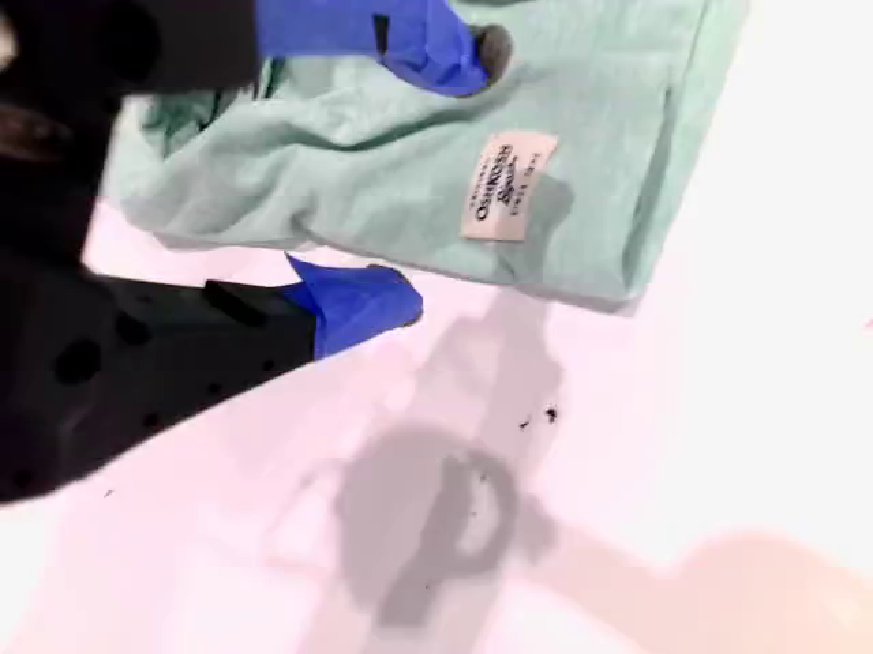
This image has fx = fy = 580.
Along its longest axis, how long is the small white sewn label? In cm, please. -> About 2.9 cm, I think.
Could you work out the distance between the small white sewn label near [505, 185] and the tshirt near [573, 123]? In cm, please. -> Estimated: 2.1 cm.
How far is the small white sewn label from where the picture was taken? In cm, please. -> 13.9 cm or so.
